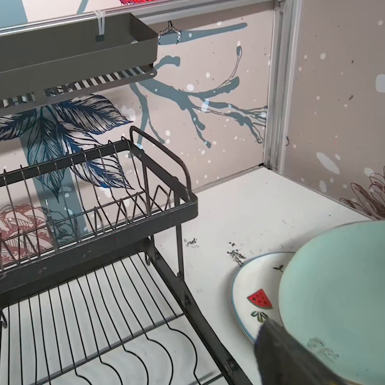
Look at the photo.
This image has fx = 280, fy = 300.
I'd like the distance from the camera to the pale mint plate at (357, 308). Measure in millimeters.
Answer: 398 mm.
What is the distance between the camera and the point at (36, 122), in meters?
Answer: 0.500 m.
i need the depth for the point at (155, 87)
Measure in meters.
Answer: 0.623 m.
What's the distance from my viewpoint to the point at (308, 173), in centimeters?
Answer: 83.9 cm.
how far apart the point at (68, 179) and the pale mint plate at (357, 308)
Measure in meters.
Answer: 0.525 m.
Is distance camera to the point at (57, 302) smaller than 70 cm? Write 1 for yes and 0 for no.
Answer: 1
